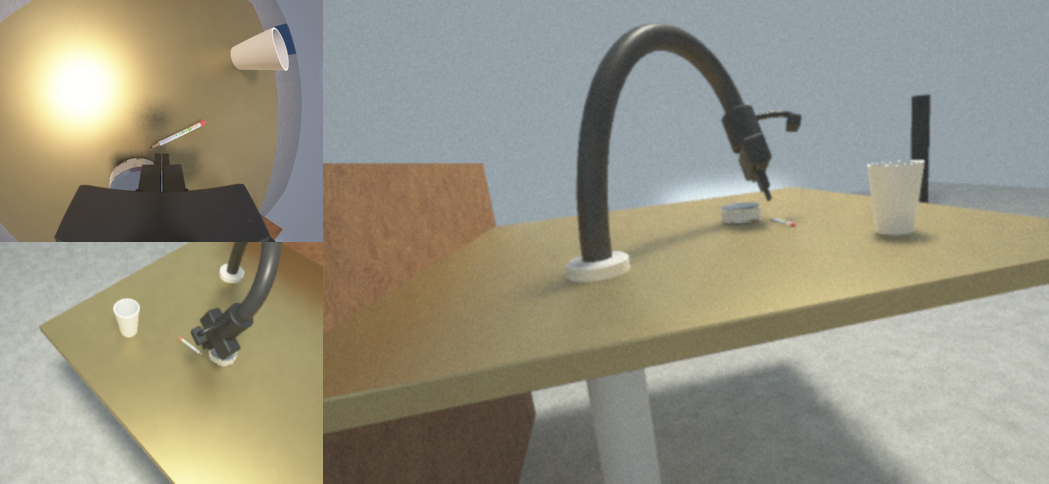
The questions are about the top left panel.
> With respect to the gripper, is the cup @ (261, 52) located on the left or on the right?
right
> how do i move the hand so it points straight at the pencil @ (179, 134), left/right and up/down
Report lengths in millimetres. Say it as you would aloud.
twenty-seven millimetres to the right, then two millimetres up
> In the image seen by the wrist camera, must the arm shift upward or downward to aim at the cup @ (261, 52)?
up
